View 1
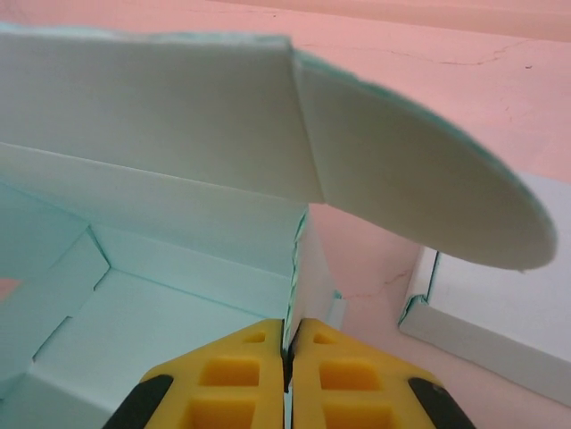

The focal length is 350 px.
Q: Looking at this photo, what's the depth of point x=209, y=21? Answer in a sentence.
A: I'd estimate 40.4 cm.
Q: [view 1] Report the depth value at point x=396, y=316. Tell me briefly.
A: About 19.5 cm from the camera.
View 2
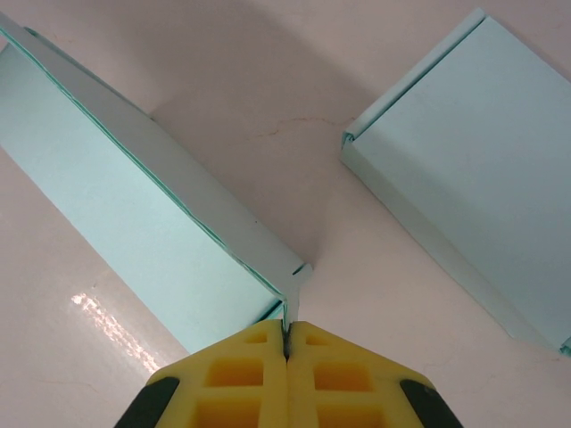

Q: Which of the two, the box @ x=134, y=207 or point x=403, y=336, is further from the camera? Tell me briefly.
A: Farther: point x=403, y=336
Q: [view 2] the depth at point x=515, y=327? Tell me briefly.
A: 18.9 cm from the camera.
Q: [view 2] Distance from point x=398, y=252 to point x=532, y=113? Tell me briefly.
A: Estimated: 10.1 cm.
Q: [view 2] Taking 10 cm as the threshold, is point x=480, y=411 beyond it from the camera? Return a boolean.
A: true
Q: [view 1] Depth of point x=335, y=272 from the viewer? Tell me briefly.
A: 21.3 cm from the camera.
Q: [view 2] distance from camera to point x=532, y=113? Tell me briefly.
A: Approximately 17.6 cm.
